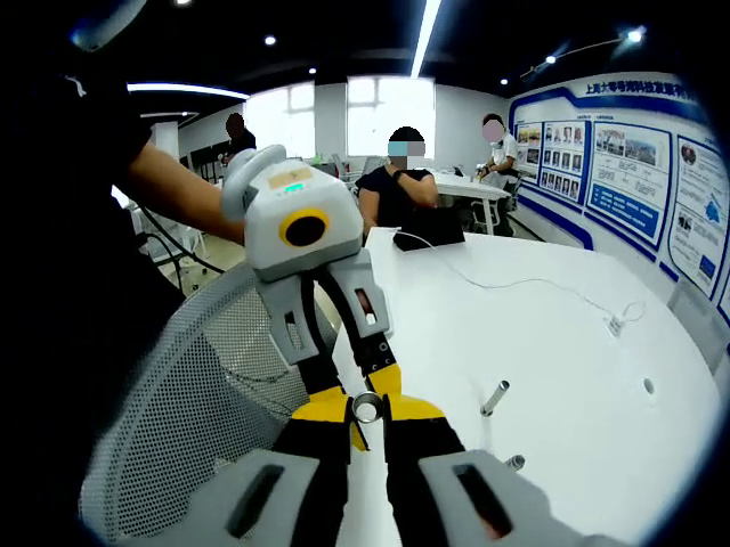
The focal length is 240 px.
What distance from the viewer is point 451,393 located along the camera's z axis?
26.6 cm

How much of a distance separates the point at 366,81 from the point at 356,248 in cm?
490.3

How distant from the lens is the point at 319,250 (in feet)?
0.48

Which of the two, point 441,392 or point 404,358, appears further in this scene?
point 404,358

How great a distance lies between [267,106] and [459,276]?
5.32 m

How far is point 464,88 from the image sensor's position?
3.13m

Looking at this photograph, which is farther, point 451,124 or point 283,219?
point 451,124

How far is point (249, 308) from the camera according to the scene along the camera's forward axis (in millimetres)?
252

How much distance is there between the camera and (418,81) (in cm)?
322.1

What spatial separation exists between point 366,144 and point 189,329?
15.249 ft

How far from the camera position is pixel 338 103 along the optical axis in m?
3.60

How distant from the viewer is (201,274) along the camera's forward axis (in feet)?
6.72

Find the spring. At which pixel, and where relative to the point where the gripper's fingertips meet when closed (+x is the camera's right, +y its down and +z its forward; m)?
[365,406], offset (-0.006, 0.003, -0.011)

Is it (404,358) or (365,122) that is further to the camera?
(365,122)

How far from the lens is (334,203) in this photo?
122mm

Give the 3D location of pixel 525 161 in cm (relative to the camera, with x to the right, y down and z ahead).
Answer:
(263.9, -205.1, 306.3)

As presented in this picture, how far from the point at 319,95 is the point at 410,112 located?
1.76 meters

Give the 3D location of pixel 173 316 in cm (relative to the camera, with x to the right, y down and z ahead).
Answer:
(-18.2, 3.2, 16.7)
